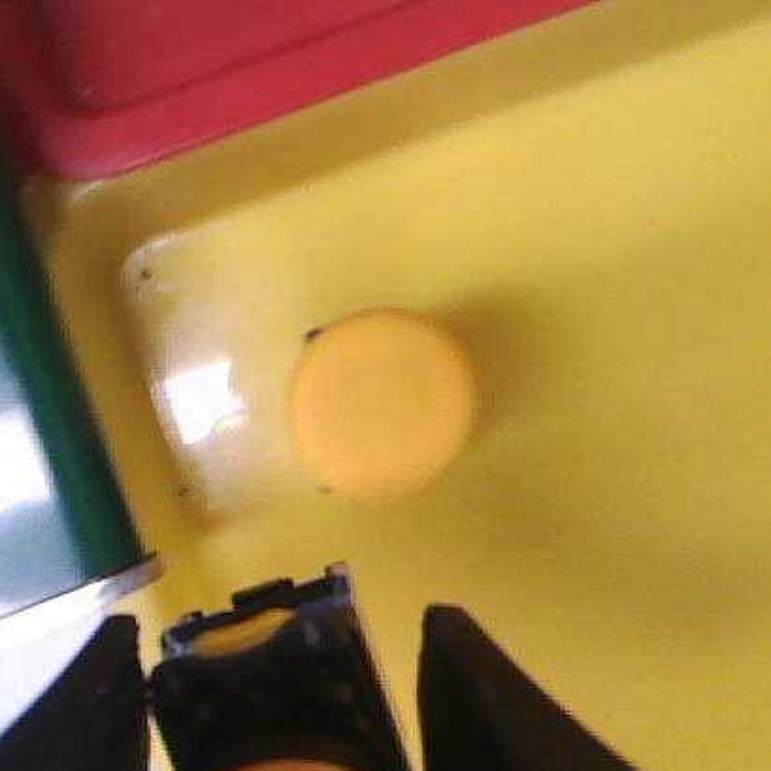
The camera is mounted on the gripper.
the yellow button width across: 3.7 cm.
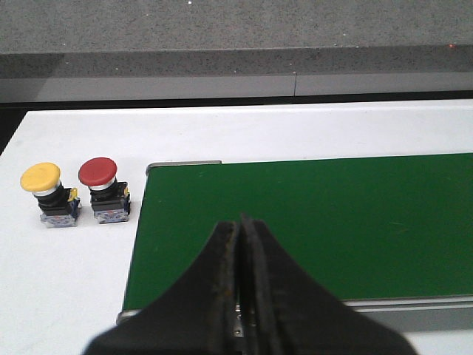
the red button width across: 3.7 cm.
